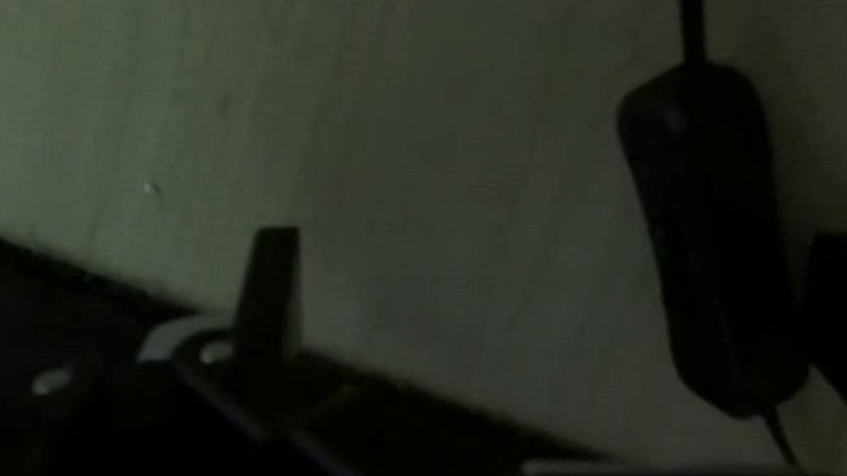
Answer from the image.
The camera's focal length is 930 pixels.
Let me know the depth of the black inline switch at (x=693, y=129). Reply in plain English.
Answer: The z-distance from the camera to the black inline switch at (x=693, y=129) is 14.3cm.
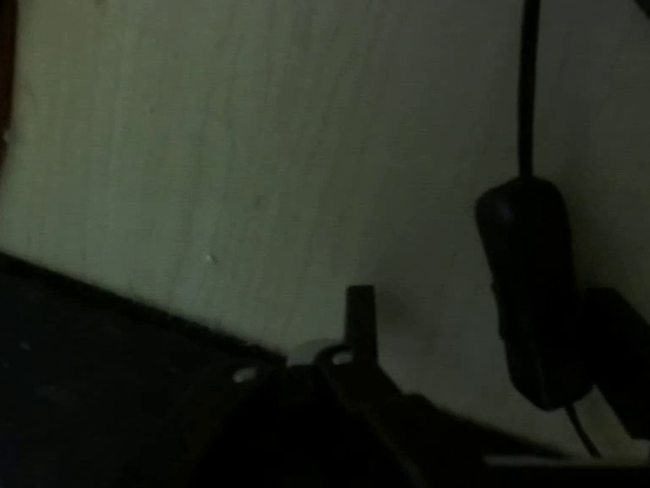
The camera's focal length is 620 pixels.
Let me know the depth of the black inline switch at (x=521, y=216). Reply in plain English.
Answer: The z-distance from the camera to the black inline switch at (x=521, y=216) is 14.6cm.
